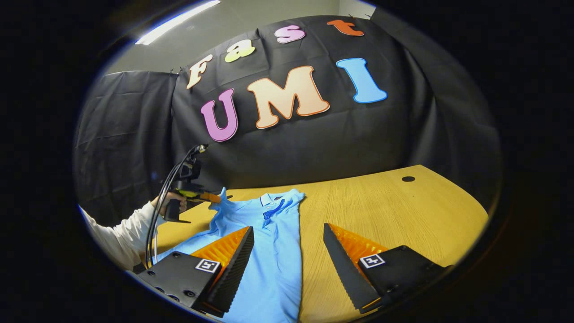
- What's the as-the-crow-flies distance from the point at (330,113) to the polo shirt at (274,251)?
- Around 24.0 inches.
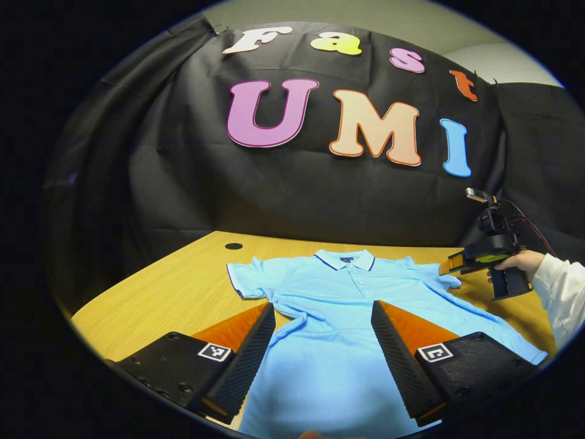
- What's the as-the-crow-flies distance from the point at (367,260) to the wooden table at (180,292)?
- Around 17.5 inches.
